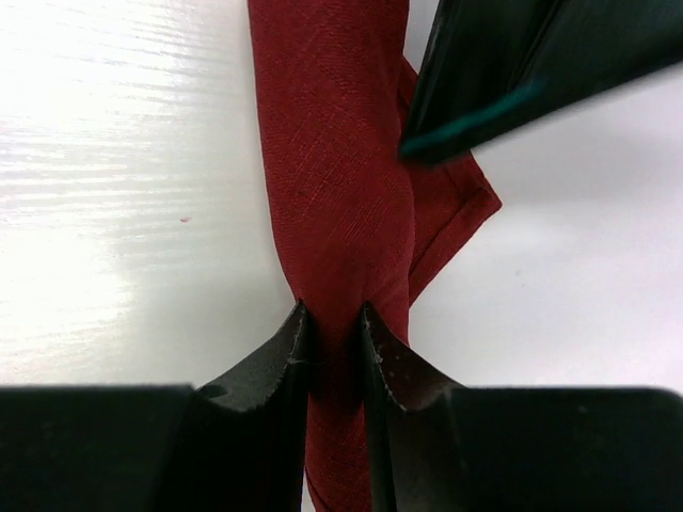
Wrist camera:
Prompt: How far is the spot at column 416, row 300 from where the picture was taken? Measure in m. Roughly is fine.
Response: Approx. 0.19 metres

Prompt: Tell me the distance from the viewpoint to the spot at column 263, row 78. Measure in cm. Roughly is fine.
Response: Approx. 13 centimetres

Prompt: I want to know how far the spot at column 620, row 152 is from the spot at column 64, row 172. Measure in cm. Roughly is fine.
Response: Approx. 26 centimetres

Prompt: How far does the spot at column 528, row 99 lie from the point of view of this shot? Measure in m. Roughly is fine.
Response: Approx. 0.10 metres

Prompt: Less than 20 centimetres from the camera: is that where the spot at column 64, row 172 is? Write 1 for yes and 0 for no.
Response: 1

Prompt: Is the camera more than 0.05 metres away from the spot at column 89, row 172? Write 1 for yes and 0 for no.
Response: 1

